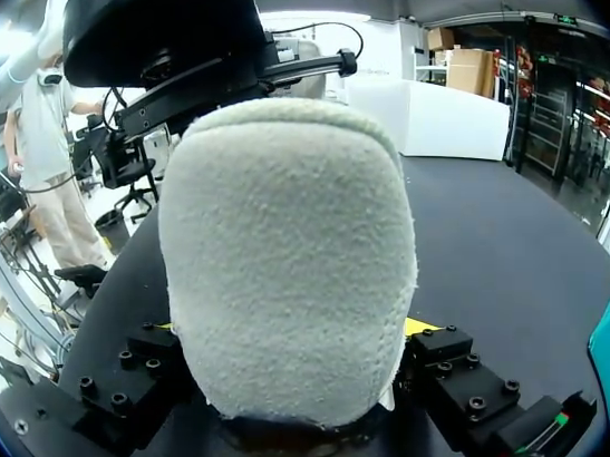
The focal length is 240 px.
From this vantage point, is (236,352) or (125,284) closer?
(236,352)

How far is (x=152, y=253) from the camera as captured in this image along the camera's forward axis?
192mm

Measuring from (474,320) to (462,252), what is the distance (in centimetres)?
7.3

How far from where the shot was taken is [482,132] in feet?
1.206

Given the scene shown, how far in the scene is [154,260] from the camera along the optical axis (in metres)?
0.185

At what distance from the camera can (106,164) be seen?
143.4 cm

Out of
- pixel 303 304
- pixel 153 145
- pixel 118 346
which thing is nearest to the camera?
pixel 303 304

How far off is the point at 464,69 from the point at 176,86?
3.749m

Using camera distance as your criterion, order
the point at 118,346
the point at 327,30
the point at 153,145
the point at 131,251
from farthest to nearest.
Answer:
the point at 327,30 > the point at 153,145 > the point at 131,251 > the point at 118,346

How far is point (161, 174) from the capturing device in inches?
67.33

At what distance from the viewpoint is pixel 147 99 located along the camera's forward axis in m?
0.087

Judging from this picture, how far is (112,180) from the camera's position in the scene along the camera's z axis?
1.547 m

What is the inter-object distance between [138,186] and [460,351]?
2.790 meters

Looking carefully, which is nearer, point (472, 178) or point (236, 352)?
point (236, 352)

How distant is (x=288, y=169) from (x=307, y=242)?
0.049 feet

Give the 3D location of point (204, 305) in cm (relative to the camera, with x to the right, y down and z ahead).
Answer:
(-2.5, 1.9, 5.2)

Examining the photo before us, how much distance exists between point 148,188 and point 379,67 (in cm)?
438.7

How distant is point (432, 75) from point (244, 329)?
535.4 centimetres

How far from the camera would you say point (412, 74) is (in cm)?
371.5

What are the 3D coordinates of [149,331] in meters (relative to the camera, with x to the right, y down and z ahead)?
(-0.058, 0.038, 0.068)

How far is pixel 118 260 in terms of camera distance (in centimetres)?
18.6

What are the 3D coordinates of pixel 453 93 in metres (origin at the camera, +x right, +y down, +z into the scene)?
(0.274, -0.251, 0.318)
